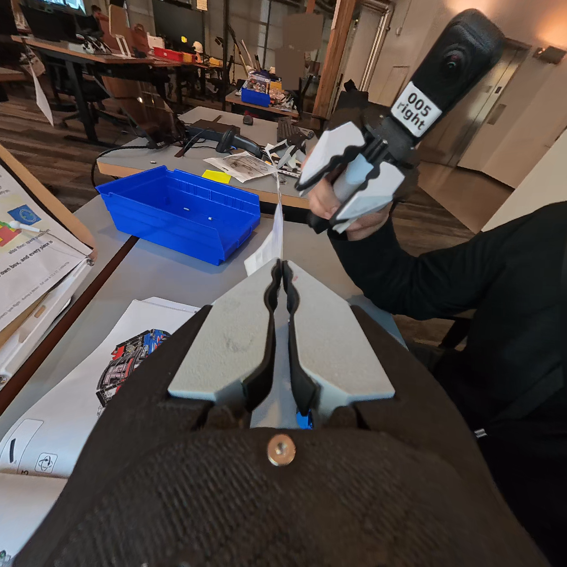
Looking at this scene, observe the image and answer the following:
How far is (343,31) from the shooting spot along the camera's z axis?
9.298 ft

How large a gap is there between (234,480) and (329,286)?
51.8 centimetres

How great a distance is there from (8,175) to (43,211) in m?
0.050

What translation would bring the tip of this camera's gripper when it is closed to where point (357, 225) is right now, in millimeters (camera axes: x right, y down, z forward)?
(91, -56, 139)

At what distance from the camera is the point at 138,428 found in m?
0.057

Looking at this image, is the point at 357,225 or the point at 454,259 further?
the point at 454,259

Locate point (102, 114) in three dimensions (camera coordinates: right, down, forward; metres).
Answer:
(-2.299, -2.145, 3.013)

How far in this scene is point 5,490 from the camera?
20.0 cm

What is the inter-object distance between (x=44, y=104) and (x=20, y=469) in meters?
3.595

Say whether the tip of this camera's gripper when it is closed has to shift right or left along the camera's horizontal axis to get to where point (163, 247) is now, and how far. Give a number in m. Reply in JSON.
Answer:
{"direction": "left", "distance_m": 0.277}

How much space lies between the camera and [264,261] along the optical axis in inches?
6.13

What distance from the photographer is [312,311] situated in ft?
0.305

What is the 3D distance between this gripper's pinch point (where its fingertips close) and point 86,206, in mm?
705

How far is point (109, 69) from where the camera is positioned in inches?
93.37

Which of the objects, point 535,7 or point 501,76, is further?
point 501,76

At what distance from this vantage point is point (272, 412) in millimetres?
328

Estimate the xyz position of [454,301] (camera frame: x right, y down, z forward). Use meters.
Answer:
(0.284, 0.031, 0.394)

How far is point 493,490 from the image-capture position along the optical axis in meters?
0.048

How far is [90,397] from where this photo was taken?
0.278 m

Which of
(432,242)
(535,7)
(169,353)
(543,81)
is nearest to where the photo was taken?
(169,353)

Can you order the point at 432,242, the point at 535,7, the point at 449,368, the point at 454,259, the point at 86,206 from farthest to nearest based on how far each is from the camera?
the point at 535,7, the point at 432,242, the point at 86,206, the point at 449,368, the point at 454,259

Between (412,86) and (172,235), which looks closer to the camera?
(412,86)

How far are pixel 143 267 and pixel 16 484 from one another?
35.5 centimetres

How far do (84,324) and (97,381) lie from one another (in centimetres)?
12.3

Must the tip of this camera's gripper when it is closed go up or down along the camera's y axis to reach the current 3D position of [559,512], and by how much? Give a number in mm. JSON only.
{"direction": "down", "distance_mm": 246}

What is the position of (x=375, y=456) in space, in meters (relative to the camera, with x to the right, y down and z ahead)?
(0.019, 0.035, 0.049)

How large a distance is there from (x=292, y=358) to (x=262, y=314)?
0.079 feet
